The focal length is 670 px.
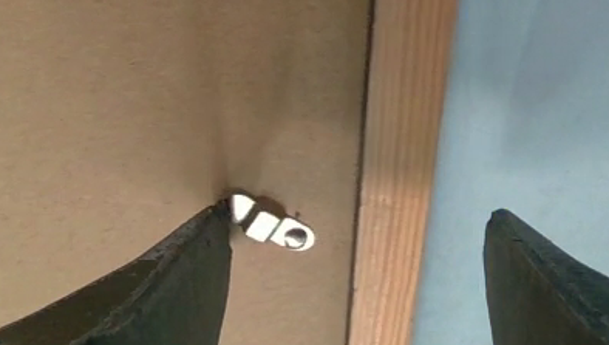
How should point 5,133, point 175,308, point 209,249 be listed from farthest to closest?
1. point 5,133
2. point 209,249
3. point 175,308

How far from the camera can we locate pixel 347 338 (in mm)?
177

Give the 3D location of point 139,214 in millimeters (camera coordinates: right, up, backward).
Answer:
(-38, -10, -159)

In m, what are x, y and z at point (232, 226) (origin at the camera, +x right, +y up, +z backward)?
(-0.016, -0.013, -0.159)

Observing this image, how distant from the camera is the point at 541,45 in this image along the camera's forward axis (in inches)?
5.62

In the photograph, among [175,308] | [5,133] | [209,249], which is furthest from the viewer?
[5,133]

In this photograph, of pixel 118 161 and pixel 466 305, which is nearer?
pixel 118 161

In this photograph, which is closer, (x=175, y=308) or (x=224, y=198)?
(x=175, y=308)

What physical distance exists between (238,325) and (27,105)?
7.4 cm

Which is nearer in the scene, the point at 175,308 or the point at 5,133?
the point at 175,308

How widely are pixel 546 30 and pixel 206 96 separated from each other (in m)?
0.075

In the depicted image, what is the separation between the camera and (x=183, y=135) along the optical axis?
0.149 metres

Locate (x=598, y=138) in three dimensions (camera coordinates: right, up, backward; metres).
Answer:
(0.070, 0.008, -0.153)

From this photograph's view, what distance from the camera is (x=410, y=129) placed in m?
0.141

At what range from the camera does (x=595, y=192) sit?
0.160 metres

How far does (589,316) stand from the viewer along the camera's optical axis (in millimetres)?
85

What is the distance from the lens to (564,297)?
0.092 meters

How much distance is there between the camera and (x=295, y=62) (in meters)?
0.140

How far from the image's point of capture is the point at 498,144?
0.155 m

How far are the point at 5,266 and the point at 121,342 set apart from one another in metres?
0.097

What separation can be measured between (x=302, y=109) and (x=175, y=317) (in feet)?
0.185

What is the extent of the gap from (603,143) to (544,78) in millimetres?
24

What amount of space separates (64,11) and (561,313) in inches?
4.26
